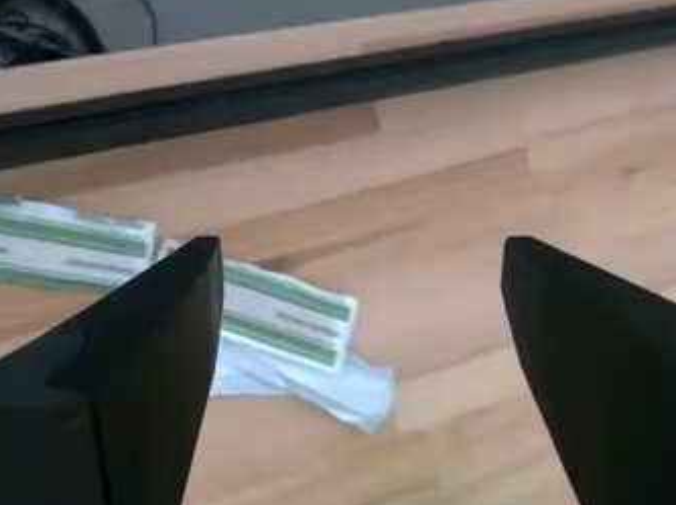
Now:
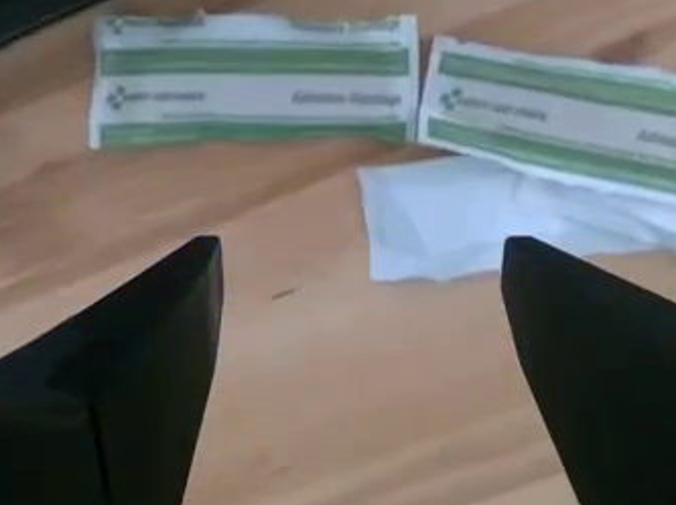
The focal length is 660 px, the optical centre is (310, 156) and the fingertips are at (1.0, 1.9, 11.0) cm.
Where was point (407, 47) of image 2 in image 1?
[146, 241]
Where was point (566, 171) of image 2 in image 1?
[233, 332]
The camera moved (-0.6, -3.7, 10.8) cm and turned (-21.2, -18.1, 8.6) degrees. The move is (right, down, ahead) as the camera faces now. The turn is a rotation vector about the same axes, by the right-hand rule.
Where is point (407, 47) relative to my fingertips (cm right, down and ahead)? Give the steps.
Same point in image 1: (146, 241)
Lens distortion: small
Corrected for the turn = (146, 241) rotated by (21.2, 18.1, -8.6) degrees = (354, 1)
Shift in x = 354 - 407 = -53 px
Pixels from centre = 354 - 310 = 44 px
Depth = (focal length × move right - pixels from centre × move ahead) / shift = (660 × (-0.6) - 44 × 10.8) / (-53) = (-396 - 475.2) / (-53) = -871.2 / (-53) = 16.4 cm
Right of the camera = (x - centre x) × depth / focal length = (407 - 310) × 16.4 / 660 = 2.4 cm
Down from the camera = (y - centre y) × depth / focal length = (47 - 156) × 16.4 / 660 = -2.7 cm
From the fingertips = (right, down, depth) - fingertips = (2.4, -2.7, 16.4) - (1.0, 1.9, 11.0) = (1.4, -4.6, 5.4) cm
Would the fingertips close on that exact spot? no
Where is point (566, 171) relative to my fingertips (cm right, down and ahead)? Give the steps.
Same point in image 1: (233, 332)
Lens distortion: small
Corrected for the turn = (233, 332) rotated by (21.2, 18.1, -8.6) degrees = (453, 77)
Shift in x = 453 - 566 = -113 px
Pixels from centre = 453 - 310 = 143 px
Depth = (focal length × move right - pixels from centre × move ahead) / shift = (660 × (-0.6) - 143 × 10.8) / (-113) = (-396 - 1544.4) / (-113) = -1940.4 / (-113) = 17.2 cm
Right of the camera = (x - centre x) × depth / focal length = (566 - 310) × 17.2 / 660 = 6.7 cm
Down from the camera = (y - centre y) × depth / focal length = (171 - 156) × 17.2 / 660 = 0.4 cm
From the fingertips = (right, down, depth) - fingertips = (6.7, 0.4, 17.2) - (1.0, 1.9, 11.0) = (5.7, -1.5, 6.2) cm
Would the fingertips close on that exact spot? no
